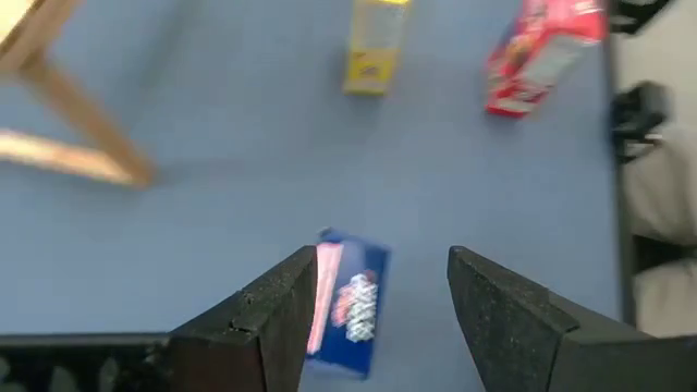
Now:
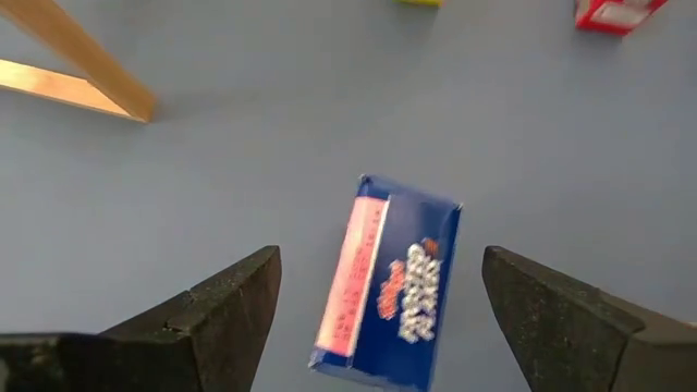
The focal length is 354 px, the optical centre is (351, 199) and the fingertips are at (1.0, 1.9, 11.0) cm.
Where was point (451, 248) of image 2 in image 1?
[381, 277]
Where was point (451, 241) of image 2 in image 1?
[382, 271]
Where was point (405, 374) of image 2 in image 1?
[352, 362]
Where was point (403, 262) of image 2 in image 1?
[351, 287]
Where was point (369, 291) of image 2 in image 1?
[328, 307]
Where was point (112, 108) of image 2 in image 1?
[117, 175]
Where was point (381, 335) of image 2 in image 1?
[335, 337]
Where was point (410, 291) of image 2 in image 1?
[354, 306]
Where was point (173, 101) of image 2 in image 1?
[168, 170]
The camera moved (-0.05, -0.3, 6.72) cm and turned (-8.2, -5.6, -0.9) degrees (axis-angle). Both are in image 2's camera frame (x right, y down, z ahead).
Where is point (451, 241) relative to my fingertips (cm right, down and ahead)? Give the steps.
Same point in image 1: (382, 271)
Lens distortion: small
With the camera's turn undone = (382, 271) rotated by (8.2, 5.6, 0.9) degrees = (416, 221)
Disparity in x = 416 - 451 = -35 px
Pixels from centre = 416 - 351 = 65 px
Depth = (focal length × move right - pixels from centre × move ahead) / disparity = (354 × (-0.05) - 65 × 6.72) / (-35) = (-17.7 - 436.8) / (-35) = -454.5 / (-35) = 13.0 cm
Right of the camera = (x - centre x) × depth / focal length = (451 - 351) × 13.0 / 354 = 3.7 cm
Down from the camera = (y - centre y) × depth / focal length = (241 - 199) × 13.0 / 354 = 1.5 cm
Offset = (right, down, depth) - fingertips = (3.7, 1.5, 13.0) - (1.0, 1.9, 11.0) = (2.7, -0.4, 2.0) cm
Between the fingers? no
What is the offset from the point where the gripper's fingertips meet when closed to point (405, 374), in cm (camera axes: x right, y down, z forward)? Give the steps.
Same point in image 1: (352, 362)
Lens distortion: small
With the camera's turn undone = (352, 362) rotated by (8.2, 5.6, 0.9) degrees = (384, 305)
Disparity in y = 305 - 374 = -69 px
Pixels from centre = 305 - 199 = 106 px
Depth = (focal length × move down - pixels from centre × move ahead) / disparity = (354 × (-0.3) - 106 × 6.72) / (-69) = (-106.2 - 712.32) / (-69) = -818.52 / (-69) = 11.9 cm
Right of the camera = (x - centre x) × depth / focal length = (405 - 351) × 11.9 / 354 = 1.8 cm
Down from the camera = (y - centre y) × depth / focal length = (374 - 199) × 11.9 / 354 = 5.9 cm
Offset = (right, down, depth) - fingertips = (1.8, 5.9, 11.9) - (1.0, 1.9, 11.0) = (0.8, 4.0, 0.9) cm
Between the fingers? no
